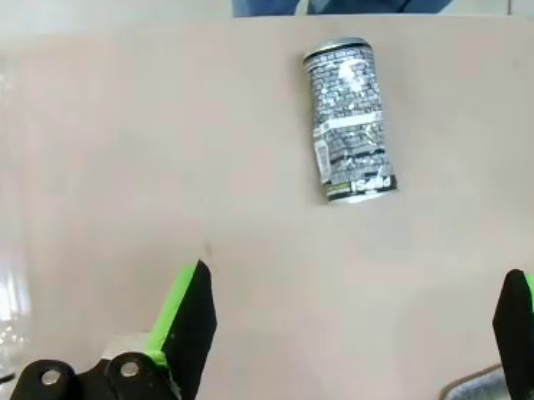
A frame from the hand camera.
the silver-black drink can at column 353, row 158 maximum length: 11 cm
